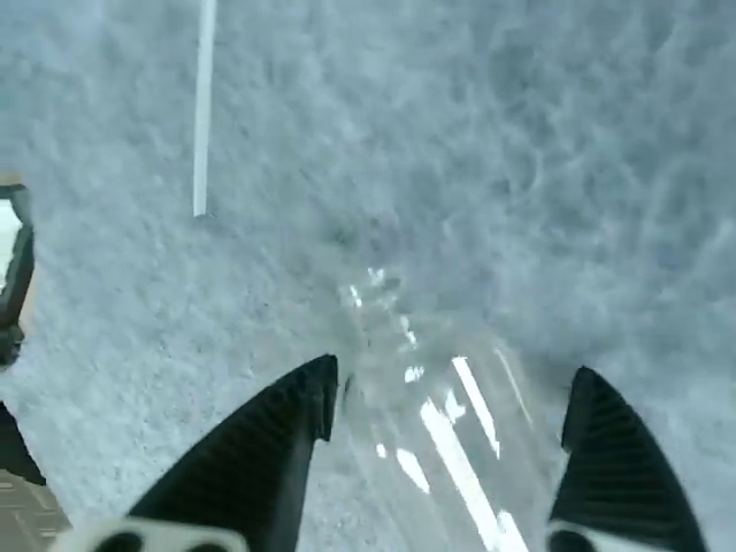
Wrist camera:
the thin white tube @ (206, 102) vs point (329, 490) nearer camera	the thin white tube @ (206, 102)
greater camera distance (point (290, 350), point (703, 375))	point (290, 350)
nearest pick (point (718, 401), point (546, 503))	point (718, 401)
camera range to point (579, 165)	10.8 cm
